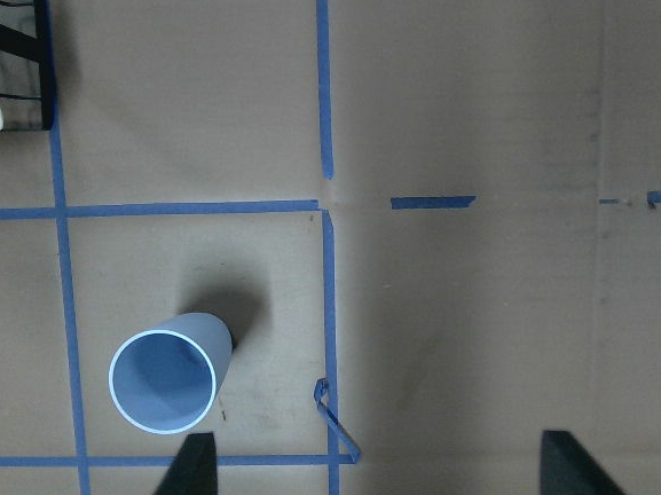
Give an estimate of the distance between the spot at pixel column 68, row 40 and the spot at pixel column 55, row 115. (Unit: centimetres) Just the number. 6.4
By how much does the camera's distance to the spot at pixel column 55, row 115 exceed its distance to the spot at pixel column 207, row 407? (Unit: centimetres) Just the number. 7.9
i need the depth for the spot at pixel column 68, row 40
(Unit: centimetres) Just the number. 45.7
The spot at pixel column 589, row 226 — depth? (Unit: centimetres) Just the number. 45.8
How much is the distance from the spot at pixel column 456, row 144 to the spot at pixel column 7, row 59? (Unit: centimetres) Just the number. 39.0
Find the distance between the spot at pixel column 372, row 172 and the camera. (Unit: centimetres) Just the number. 46.0
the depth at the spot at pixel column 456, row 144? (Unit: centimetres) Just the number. 45.4
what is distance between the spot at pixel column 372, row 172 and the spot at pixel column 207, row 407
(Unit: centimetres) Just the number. 23.3
